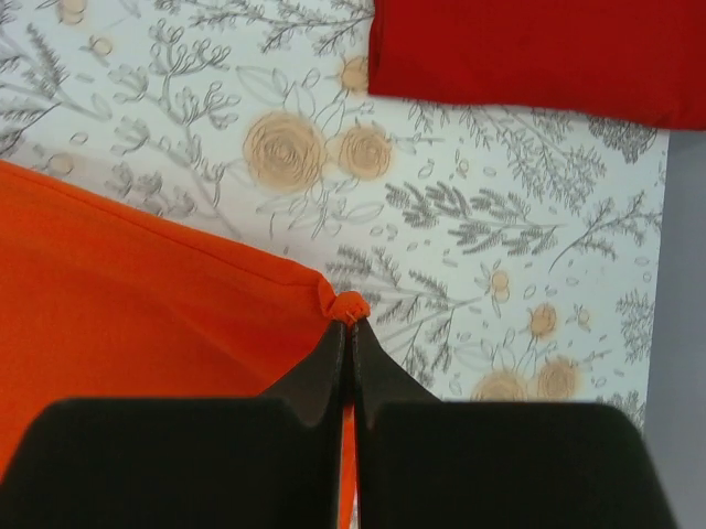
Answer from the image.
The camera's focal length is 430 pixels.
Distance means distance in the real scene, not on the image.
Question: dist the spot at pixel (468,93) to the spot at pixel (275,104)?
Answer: 9.8 cm

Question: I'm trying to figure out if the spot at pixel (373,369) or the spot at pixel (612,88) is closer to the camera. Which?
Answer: the spot at pixel (373,369)

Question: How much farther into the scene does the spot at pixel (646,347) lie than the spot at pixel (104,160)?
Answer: 8.9 cm

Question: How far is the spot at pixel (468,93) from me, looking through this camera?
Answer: 22.1 cm

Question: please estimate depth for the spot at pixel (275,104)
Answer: 20.8 cm

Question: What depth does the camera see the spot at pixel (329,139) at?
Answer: 21.6 cm

